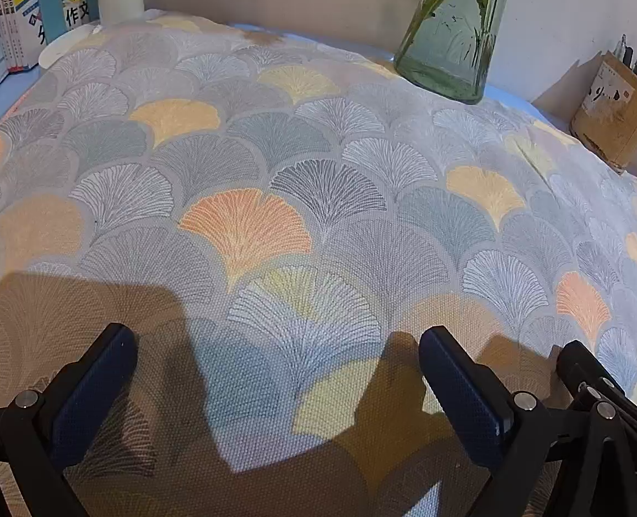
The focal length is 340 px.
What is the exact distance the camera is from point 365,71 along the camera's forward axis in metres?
0.246

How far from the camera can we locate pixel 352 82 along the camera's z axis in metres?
0.231

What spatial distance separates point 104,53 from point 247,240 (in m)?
0.207

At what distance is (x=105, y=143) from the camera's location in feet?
0.499

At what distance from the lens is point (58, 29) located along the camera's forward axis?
21.5cm

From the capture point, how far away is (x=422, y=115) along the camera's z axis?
0.729ft

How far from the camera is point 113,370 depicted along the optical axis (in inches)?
3.29

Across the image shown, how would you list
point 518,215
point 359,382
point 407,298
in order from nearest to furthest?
point 359,382
point 407,298
point 518,215

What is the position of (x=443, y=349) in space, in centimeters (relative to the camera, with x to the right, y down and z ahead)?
(4.0, 2.9, 10.0)

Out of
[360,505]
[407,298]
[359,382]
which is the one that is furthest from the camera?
[407,298]

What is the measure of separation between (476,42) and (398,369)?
0.950 feet

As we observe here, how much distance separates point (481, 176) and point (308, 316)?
149 mm

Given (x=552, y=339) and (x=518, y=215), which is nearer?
(x=552, y=339)

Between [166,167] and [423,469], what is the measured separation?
0.173 meters

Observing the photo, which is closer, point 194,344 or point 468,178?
point 194,344

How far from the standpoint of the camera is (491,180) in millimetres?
196

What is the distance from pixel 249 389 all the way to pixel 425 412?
0.208 feet

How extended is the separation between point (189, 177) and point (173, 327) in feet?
0.249

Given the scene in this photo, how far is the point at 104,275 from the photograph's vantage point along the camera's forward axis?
0.375 ft

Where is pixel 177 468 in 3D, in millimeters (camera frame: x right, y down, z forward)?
(-41, 67, 85)

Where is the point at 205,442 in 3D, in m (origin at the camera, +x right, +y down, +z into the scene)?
(-0.034, 0.060, 0.092)

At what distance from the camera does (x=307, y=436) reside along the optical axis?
0.328ft

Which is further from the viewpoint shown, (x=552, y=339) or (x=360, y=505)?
(x=552, y=339)
